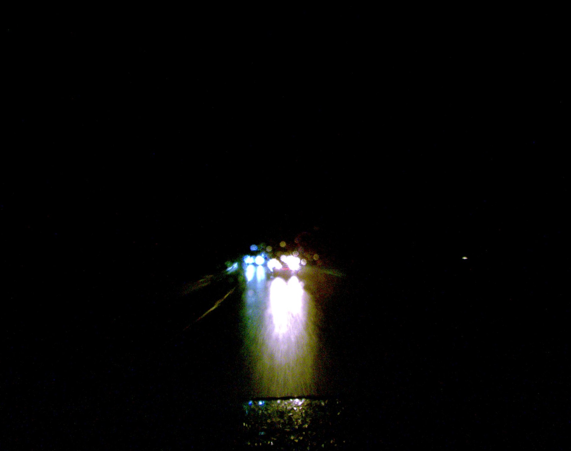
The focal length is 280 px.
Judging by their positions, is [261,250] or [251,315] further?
[261,250]

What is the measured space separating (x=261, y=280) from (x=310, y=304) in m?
8.79

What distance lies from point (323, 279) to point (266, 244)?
46719mm

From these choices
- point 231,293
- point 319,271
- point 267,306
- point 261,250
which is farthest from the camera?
point 261,250

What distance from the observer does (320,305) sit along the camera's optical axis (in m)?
8.69

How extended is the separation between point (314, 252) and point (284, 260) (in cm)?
4112

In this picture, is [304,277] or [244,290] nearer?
[244,290]

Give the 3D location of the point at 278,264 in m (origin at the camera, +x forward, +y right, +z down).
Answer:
(19.77, -0.48, 2.78)

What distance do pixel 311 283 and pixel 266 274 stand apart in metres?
8.26

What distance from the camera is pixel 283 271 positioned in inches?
768

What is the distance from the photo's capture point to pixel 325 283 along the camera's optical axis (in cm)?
1388

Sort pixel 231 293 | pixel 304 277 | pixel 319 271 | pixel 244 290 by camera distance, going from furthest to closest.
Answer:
pixel 319 271 > pixel 304 277 > pixel 244 290 > pixel 231 293

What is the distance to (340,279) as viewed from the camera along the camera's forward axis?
15433 mm

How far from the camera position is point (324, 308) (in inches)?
320

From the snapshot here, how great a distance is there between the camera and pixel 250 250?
68.2 metres

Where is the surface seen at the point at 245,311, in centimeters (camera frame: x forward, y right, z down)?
(827, -122, 258)

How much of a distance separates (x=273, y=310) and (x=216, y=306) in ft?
6.54

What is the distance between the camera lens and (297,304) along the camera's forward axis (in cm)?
893

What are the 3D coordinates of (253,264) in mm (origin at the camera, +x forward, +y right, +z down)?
(39292, -4481, 5500)

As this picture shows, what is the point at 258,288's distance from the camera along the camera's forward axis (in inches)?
521

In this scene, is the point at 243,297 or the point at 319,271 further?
the point at 319,271

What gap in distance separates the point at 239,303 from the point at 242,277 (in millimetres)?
9620

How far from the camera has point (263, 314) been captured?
763 cm
